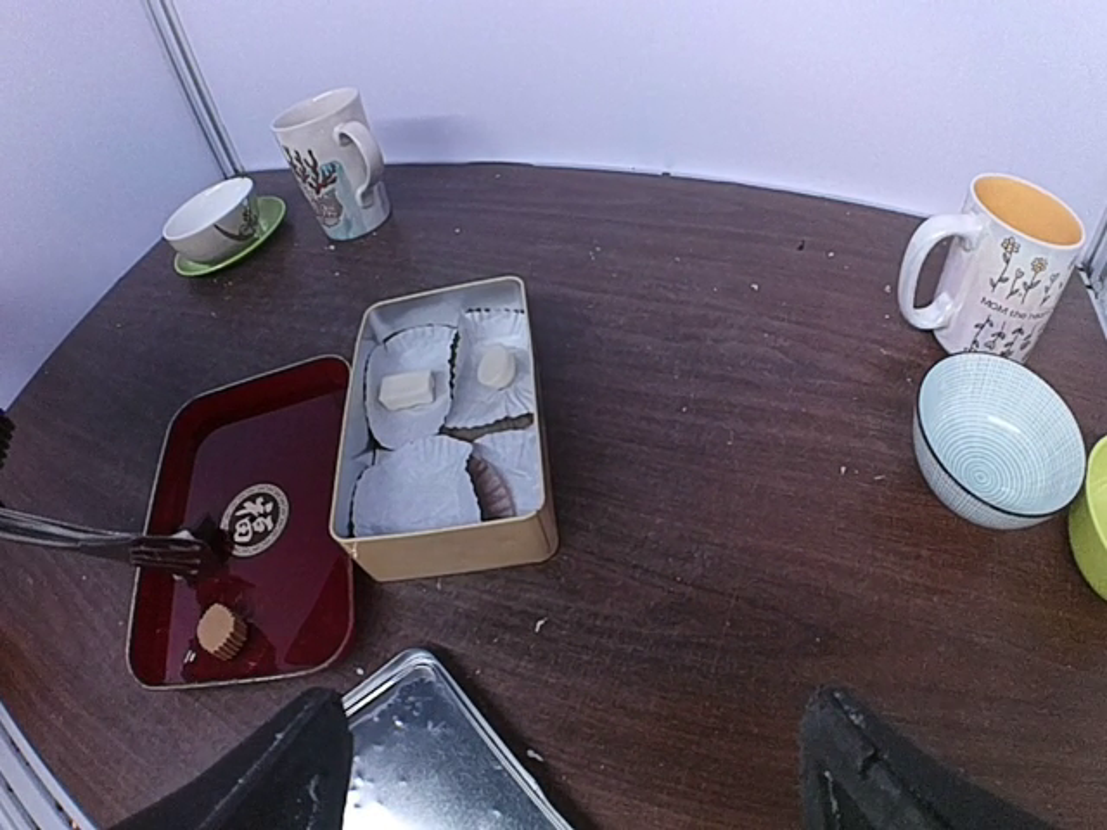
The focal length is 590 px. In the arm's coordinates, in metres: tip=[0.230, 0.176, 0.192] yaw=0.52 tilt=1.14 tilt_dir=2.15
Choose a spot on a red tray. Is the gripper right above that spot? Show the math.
Red tray: pixel (251, 448)
Spot straight below the gripper: (624, 792)
Gap right in the image ≈ -0.256 m
Gap up in the image ≈ 0.221 m
Image right, in the arm's axes = (cos(yaw), sin(yaw)) = (cos(0.52), sin(0.52)) = (0.868, 0.497)
Image up, in the arm's axes = (-sin(yaw), cos(yaw)) = (-0.497, 0.868)
Move = gap right × image right + gap up × image up = -0.256 × (0.868, 0.497) + 0.221 × (-0.497, 0.868) = (-0.332, 0.065) m
Goal = tip + move = (0.230, 0.176) + (-0.332, 0.065) = (-0.102, 0.241) m
Distance to move = √((-0.332)² + 0.065²) = 0.338 m
Lined up (within 0.02 m)? 0.338 ≥ 0.02, so no
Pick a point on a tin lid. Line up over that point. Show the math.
Tin lid: pixel (433, 768)
Spot straight below the gripper: (624, 792)
Gap right in the image ≈ -0.091 m
Gap up in the image ≈ 0.012 m
Image right, in the arm's axes = (cos(yaw), sin(yaw)) = (cos(0.52), sin(0.52)) = (0.868, 0.497)
Image up, in the arm's axes = (-sin(yaw), cos(yaw)) = (-0.497, 0.868)
Move = gap right × image right + gap up × image up = -0.091 × (0.868, 0.497) + 0.012 × (-0.497, 0.868) = (-0.085, -0.035) m
Goal = tip + move = (0.230, 0.176) + (-0.085, -0.035) = (0.145, 0.141) m
Distance to move = √((-0.085)² + (-0.035)²) = 0.092 m
Already lined up (within 0.02 m)? 0.092 ≥ 0.02, so no
